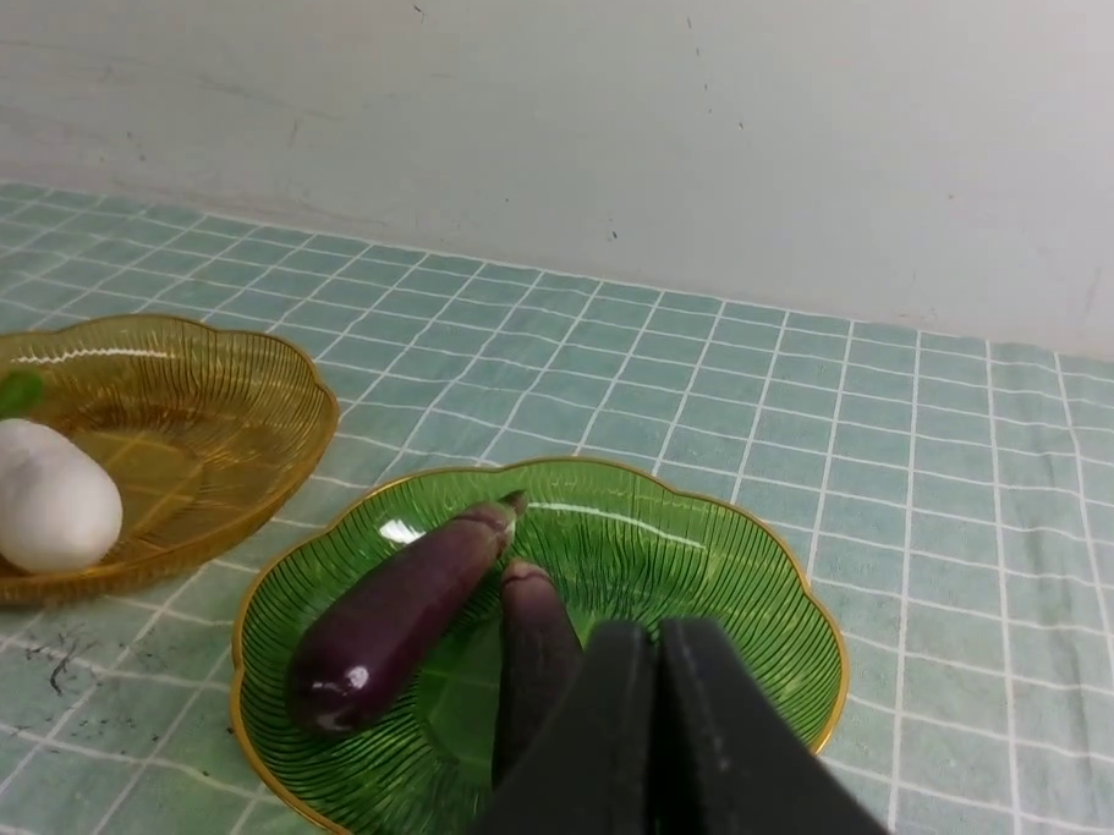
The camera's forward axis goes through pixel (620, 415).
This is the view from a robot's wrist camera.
**Question:** Identify the slim dark purple eggplant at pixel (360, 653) and give its position relative to the camera as x, y, z in centimetres, using the axes x right, y down, z forward.
**Answer:** [-10.2, 9.3, 43.6]

